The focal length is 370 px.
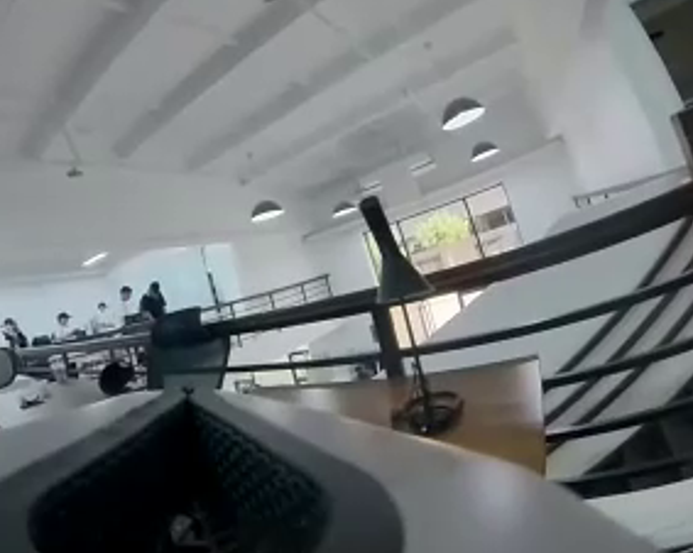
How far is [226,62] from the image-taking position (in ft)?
12.511

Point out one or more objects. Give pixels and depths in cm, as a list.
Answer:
- lamp (395, 270): 93.1 cm

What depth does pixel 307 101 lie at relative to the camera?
5.288m

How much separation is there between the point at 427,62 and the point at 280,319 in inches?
211.56

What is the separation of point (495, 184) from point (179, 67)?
598.8cm

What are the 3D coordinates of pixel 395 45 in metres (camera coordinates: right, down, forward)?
(0.834, -2.945, 4.555)

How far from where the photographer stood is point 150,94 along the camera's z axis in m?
3.949

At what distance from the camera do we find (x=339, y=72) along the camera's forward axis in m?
4.900

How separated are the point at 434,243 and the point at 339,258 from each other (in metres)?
1.934

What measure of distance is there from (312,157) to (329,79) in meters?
2.181

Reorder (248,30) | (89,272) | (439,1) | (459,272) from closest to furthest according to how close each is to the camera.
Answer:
(459,272), (248,30), (439,1), (89,272)

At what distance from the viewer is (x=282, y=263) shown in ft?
22.706

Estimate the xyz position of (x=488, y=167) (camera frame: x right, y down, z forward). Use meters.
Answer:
(2.778, -1.956, 7.274)

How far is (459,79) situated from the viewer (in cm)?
594.1

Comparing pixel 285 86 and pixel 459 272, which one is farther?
pixel 285 86

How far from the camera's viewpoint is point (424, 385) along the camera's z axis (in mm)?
886

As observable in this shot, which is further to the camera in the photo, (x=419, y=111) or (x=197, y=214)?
(x=419, y=111)

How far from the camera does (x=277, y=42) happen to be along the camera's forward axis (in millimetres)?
3895
